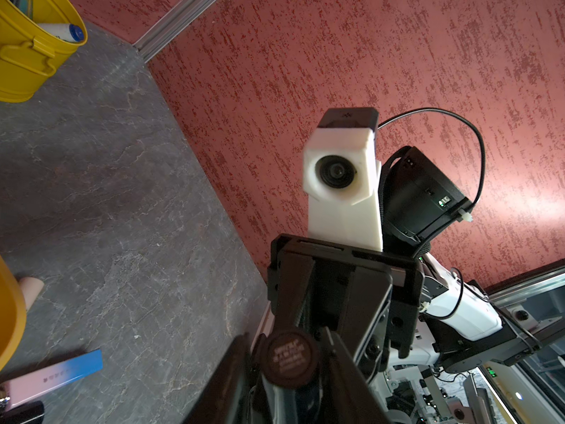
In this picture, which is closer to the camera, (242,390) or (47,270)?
(242,390)

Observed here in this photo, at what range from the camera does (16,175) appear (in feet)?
0.90

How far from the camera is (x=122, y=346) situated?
295 millimetres

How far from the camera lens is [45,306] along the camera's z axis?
247 mm

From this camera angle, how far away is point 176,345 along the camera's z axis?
361 mm

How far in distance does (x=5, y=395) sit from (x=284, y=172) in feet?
1.97

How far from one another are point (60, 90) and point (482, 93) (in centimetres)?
85.4

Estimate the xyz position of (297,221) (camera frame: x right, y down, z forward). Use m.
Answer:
(0.047, 0.026, 0.720)

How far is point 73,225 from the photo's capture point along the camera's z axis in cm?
30.3

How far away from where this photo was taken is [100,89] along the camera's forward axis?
0.44 m

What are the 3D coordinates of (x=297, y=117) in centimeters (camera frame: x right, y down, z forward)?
(4.2, -24.4, 65.3)

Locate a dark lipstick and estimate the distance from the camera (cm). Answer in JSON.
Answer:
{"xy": [289, 357], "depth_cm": 7.9}

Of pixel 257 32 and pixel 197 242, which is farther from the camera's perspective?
pixel 257 32

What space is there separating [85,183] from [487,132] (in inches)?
33.02

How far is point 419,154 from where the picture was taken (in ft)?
0.62

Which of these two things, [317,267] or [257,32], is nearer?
[317,267]

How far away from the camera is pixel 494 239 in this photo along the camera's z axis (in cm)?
63.8

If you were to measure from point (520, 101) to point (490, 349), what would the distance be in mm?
544
